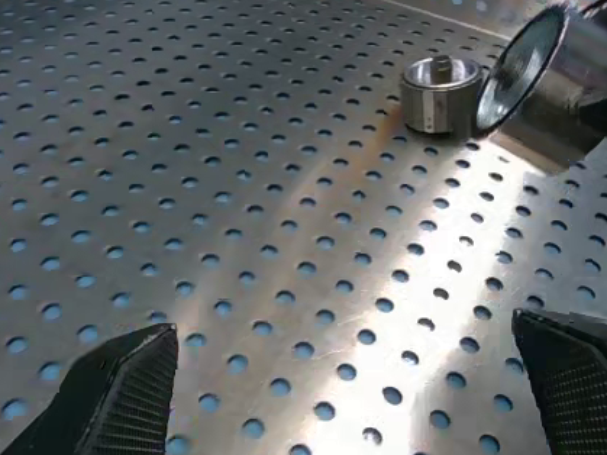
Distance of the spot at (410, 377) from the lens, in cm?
approximately 22.7 cm

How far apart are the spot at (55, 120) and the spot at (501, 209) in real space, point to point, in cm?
approximately 24.9 cm

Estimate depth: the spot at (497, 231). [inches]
approximately 11.3 in

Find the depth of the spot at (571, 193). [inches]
approximately 12.3 in

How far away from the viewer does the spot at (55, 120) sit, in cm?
approximately 32.2 cm

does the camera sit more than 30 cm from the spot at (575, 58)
nope

